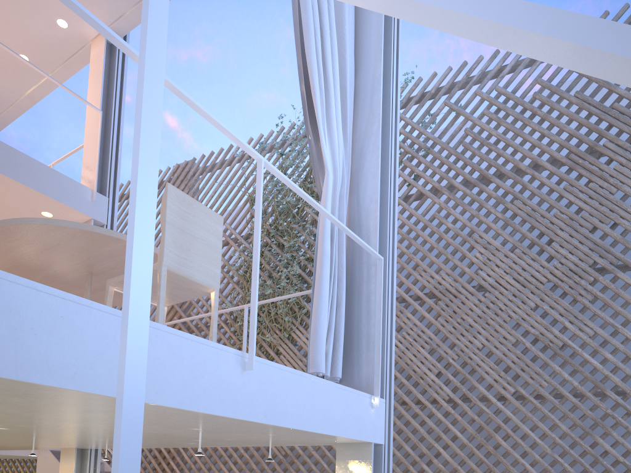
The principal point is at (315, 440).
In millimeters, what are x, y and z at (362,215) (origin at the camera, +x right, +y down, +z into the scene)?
(174, -828, 1870)

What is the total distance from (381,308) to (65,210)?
6.98 feet

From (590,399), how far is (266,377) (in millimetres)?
2503

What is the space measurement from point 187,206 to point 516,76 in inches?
134

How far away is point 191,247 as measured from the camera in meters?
1.29

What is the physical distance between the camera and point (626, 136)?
409cm

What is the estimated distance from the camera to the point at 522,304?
328cm

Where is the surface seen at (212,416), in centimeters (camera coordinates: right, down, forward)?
(-24, -6, 118)

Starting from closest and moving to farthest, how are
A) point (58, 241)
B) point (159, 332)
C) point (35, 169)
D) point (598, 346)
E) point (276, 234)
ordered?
1. point (159, 332)
2. point (58, 241)
3. point (35, 169)
4. point (598, 346)
5. point (276, 234)

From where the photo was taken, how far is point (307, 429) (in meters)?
1.44

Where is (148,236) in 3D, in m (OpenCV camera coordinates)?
(-0.11, -0.14, 0.35)

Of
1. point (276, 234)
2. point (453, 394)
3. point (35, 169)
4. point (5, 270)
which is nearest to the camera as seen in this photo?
point (5, 270)

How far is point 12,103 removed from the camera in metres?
3.66

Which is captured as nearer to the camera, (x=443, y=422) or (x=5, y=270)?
(x=5, y=270)

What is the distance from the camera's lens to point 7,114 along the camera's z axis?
377 cm

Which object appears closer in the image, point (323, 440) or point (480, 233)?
point (323, 440)

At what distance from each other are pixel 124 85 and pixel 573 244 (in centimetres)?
295

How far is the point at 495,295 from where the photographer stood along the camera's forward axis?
133 inches

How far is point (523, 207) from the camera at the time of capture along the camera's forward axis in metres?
3.33

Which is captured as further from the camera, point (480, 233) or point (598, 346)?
point (480, 233)

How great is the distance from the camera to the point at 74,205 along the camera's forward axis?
283cm

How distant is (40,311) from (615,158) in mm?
3562

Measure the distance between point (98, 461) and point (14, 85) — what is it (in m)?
2.75
